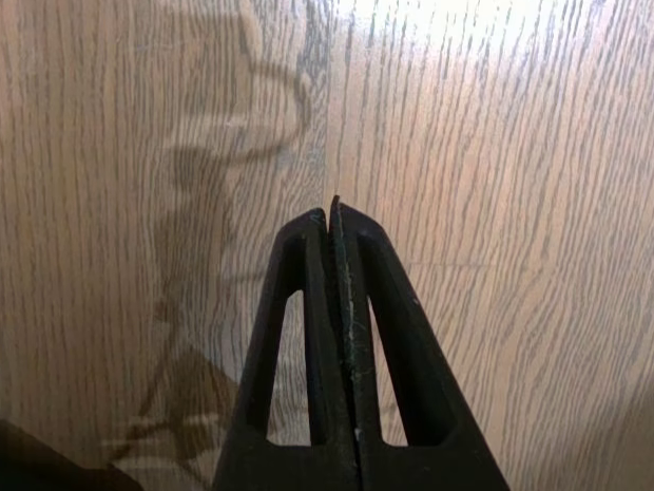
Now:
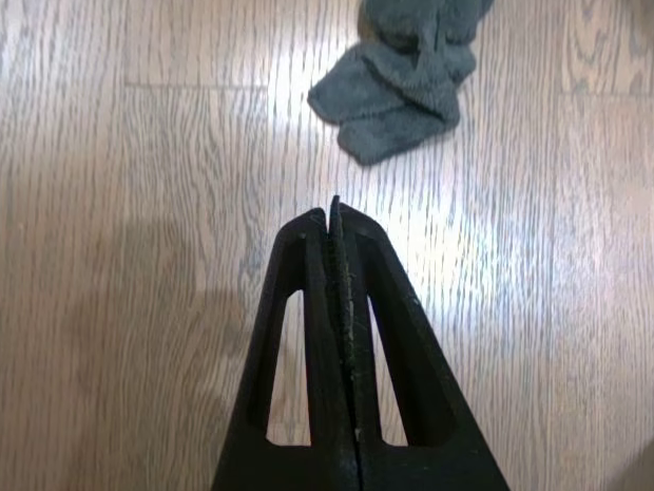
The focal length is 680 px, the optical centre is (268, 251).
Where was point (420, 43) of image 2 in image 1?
out of view
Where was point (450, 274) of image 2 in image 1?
[590, 72]
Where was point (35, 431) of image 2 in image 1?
[43, 275]
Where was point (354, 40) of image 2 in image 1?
out of view
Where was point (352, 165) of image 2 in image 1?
out of view
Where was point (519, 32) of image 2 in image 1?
out of view
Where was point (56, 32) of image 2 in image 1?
out of view
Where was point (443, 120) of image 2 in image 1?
out of view
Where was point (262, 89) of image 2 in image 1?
out of view
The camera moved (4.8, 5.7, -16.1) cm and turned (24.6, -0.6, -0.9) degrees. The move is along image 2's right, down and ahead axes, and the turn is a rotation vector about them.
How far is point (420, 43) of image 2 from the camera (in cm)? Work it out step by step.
Match in image 1: out of view, so can't triangulate
Depth by eye ≈ 52.5 cm
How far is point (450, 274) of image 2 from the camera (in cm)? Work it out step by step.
Match in image 1: (590, 72)
Lens distortion: small
With the camera's turn undone = (590, 72) rotated by (-24.6, 0.6, 0.9) degrees = (594, 374)
Disparity in x = 594 - 450 = 144 px
Pixels from centre = 594 - 268 = 326 px
Depth = (focal length · move right - pixels from centre · move ahead) / disparity = (680 · 4.8 - 326 · (-16.1)) / 144 = (3264 - (-5248.6)) / 144 = 8512.6 / 144 = 59.1 cm
